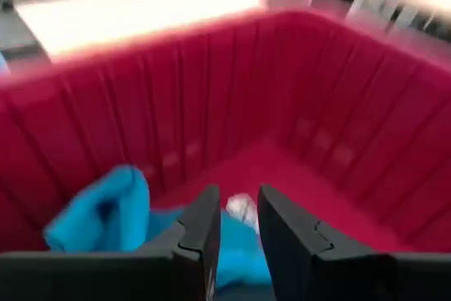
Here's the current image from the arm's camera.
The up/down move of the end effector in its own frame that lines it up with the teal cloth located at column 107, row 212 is 0.082 m down.
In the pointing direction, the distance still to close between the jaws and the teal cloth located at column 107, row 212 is 0.114 m.
